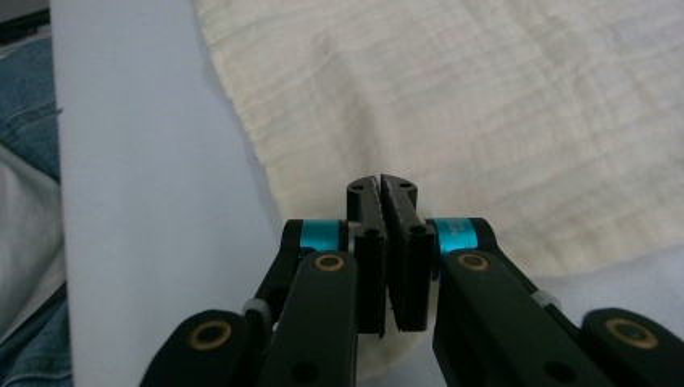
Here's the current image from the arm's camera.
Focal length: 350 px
<question>What is the true 3D distance from pixel [368, 357] to pixel [442, 137] in centimetres?</question>
<answer>Looks like 8 cm.</answer>
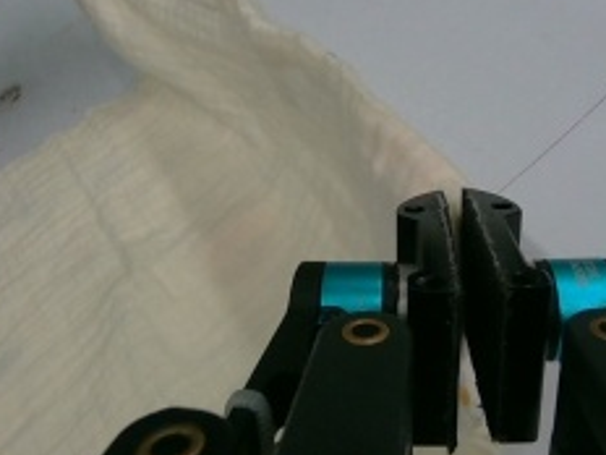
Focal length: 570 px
<question>What is the true 3D distance from pixel [416, 121] to pixel [30, 45] in centimetres?</question>
<answer>Looks like 31 cm.</answer>
